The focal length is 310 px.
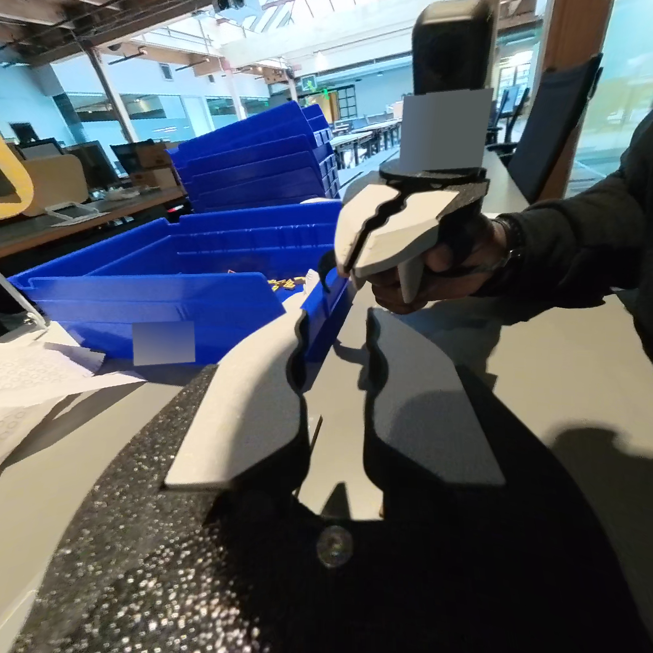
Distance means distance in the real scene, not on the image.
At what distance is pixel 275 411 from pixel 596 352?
0.279m

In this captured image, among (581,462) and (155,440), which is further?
(581,462)

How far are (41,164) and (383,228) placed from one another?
79.54 inches

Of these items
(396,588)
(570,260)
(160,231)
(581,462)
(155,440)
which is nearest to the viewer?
(396,588)

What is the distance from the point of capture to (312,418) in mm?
224

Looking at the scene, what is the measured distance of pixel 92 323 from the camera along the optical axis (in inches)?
12.53

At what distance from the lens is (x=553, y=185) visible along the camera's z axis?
122.0cm

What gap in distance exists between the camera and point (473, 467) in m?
0.063

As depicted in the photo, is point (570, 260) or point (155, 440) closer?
point (155, 440)

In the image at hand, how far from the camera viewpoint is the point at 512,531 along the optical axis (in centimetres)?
5.2

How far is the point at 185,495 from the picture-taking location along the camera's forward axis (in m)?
0.060

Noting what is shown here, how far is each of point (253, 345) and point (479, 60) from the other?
215 millimetres

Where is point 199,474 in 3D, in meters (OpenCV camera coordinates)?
(-0.026, 0.031, 0.064)

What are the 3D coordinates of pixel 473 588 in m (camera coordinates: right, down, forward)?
(0.021, 0.038, 0.042)

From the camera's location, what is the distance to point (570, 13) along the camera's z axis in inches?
42.19

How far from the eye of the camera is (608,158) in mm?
3497

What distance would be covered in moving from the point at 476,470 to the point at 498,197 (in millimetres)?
861

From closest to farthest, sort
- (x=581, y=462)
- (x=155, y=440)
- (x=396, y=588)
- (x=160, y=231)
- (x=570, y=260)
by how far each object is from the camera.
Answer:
(x=396, y=588) → (x=155, y=440) → (x=581, y=462) → (x=570, y=260) → (x=160, y=231)

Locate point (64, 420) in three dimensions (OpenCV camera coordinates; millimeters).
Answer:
(-229, 84, 278)

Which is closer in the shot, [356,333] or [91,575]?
[91,575]

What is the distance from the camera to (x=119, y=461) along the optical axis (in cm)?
6.6

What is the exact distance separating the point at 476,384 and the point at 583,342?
239 millimetres

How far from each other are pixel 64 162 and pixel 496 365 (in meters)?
2.124
